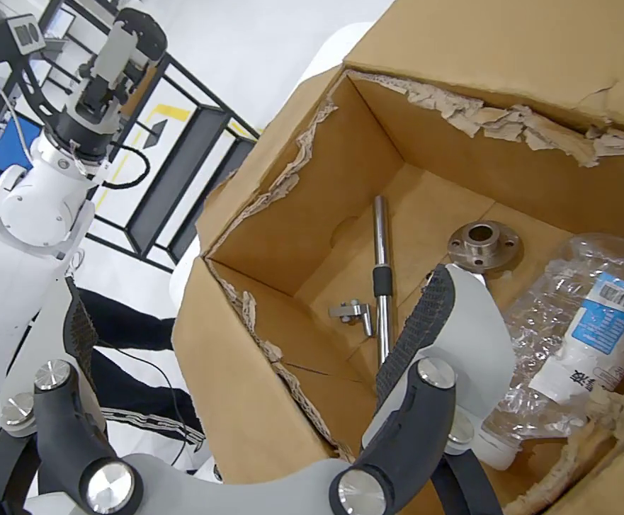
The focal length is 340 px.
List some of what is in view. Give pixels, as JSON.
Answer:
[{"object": "bottle", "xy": [584, 329]}]

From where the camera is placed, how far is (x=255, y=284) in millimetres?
391

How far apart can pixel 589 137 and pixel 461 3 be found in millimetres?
150

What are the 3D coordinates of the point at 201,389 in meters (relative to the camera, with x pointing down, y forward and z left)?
(0.127, 0.310, 0.108)

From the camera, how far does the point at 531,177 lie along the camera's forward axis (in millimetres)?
283

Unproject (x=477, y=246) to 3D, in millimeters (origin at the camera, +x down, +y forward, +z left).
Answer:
(-10, 336, -148)

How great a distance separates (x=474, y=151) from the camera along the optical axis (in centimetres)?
30.4

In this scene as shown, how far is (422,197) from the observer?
0.412m

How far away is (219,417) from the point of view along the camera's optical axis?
285 millimetres

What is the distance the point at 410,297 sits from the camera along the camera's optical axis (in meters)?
0.380

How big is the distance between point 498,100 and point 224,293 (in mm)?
258

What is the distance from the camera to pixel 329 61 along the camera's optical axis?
1.997ft

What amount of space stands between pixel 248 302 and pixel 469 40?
272mm

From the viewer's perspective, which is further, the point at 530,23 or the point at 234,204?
the point at 234,204

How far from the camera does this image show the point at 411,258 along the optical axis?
1.293 ft

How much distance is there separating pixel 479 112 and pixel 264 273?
0.877 ft

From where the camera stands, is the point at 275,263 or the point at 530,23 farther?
the point at 275,263

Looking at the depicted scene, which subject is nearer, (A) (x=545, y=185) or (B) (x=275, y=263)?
(A) (x=545, y=185)
